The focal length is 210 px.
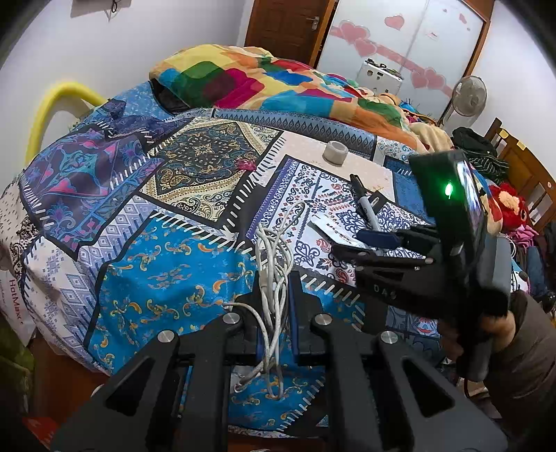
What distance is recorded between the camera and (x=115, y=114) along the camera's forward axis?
0.319 meters

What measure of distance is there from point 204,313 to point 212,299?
14 mm

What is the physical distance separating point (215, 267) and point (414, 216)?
29.7 cm

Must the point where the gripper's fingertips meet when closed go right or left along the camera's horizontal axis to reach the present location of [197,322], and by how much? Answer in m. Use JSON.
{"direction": "left", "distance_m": 0.066}

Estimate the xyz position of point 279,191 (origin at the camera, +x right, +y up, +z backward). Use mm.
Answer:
(2, 39, -256)

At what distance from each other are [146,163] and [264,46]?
260.2cm

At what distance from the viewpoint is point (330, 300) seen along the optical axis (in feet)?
0.603

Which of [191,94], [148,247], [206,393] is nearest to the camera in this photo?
[206,393]

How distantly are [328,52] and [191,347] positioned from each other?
2116mm

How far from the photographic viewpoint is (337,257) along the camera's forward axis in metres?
0.193

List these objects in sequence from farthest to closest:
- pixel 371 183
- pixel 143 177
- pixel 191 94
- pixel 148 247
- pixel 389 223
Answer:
pixel 191 94, pixel 371 183, pixel 389 223, pixel 143 177, pixel 148 247

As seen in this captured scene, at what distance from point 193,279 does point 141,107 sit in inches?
21.07

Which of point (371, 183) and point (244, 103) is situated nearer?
point (371, 183)

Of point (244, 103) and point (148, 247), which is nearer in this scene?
point (148, 247)

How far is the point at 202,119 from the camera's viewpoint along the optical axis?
352 millimetres

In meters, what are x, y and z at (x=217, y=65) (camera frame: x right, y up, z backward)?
(-0.173, 0.452, -0.465)

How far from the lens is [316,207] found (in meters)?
0.253

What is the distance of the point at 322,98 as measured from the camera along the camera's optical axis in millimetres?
421

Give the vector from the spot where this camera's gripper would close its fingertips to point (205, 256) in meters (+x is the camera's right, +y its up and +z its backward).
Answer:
(-0.066, 0.006, -0.054)

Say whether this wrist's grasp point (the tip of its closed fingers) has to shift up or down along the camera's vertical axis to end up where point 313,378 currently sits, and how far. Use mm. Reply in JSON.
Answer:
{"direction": "down", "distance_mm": 96}

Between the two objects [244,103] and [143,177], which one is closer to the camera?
[143,177]

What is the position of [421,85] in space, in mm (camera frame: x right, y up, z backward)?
(1373, 1329, -1375)

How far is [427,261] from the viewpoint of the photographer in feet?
0.382

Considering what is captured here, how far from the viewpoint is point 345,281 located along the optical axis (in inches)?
7.86

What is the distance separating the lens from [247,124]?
1.141ft

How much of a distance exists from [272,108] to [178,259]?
40.8 cm

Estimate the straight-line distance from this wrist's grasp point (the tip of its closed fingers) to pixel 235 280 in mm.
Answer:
60
